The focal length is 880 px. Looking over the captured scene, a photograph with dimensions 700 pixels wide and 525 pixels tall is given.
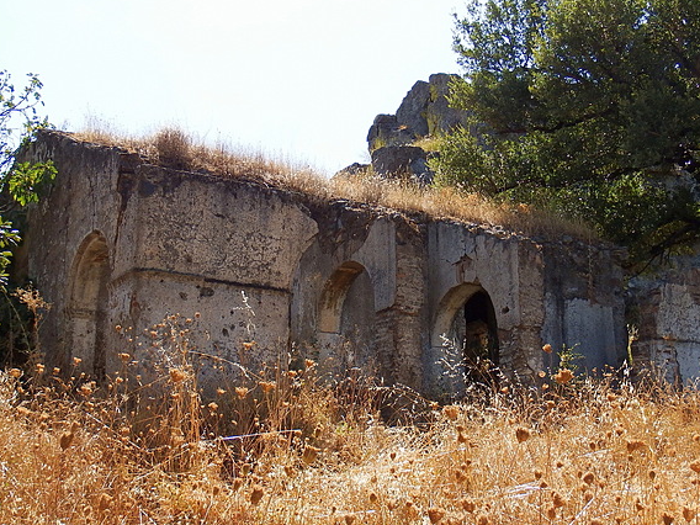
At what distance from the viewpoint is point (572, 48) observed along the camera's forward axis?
14290mm

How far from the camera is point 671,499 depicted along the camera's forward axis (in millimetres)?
4333

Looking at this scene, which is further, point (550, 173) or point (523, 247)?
point (550, 173)

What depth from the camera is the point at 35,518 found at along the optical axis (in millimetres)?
3807

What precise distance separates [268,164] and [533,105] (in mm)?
6558

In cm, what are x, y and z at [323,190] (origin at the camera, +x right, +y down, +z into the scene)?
(-34, -93, 1141)

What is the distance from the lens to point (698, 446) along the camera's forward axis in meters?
6.13

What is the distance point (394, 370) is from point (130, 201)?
378 cm

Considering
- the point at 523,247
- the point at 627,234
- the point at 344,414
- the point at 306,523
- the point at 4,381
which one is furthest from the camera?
the point at 627,234

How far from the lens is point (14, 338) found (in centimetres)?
1003

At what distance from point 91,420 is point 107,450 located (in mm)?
686

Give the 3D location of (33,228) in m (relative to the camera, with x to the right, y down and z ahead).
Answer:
(-4.44, -0.47, 12.40)

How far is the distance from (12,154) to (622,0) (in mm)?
9636

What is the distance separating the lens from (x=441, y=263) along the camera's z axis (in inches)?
461

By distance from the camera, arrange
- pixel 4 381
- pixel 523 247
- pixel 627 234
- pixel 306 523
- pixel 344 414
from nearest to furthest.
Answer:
1. pixel 306 523
2. pixel 4 381
3. pixel 344 414
4. pixel 523 247
5. pixel 627 234

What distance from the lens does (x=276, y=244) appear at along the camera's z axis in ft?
32.5

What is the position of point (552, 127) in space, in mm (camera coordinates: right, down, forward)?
(3570, -2371, 15493)

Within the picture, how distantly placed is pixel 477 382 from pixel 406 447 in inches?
188

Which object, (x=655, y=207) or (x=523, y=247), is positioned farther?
(x=655, y=207)

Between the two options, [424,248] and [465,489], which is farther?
[424,248]

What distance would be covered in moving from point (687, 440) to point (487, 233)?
16.6 feet

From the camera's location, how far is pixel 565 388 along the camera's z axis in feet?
31.1

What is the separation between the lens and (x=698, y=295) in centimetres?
1149
